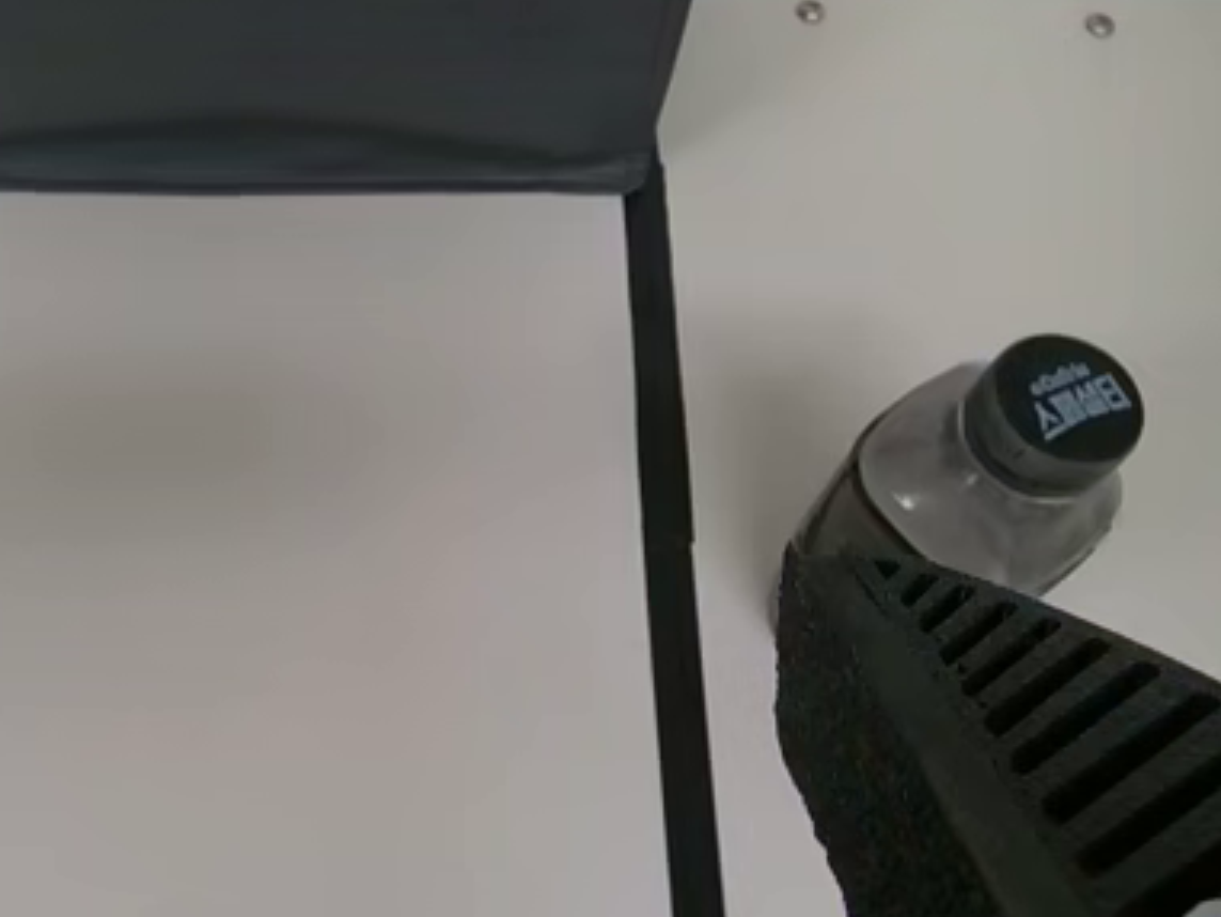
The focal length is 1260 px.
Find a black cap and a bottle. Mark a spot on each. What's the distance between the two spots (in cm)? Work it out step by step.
Black cap: pixel (1055, 415), depth ≈ 31.0 cm
Bottle: pixel (991, 479), depth ≈ 31.8 cm
Offset across the image ≈ 2.0 cm
Depth offset = 31.8 − 31.0 = 0.8 cm
Total distance = √(offset across the image² + depth offset²) = √(2.0² + 0.8²) = 2.2 cm
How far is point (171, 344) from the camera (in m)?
0.496
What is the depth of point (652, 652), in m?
0.452
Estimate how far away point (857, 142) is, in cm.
55.6
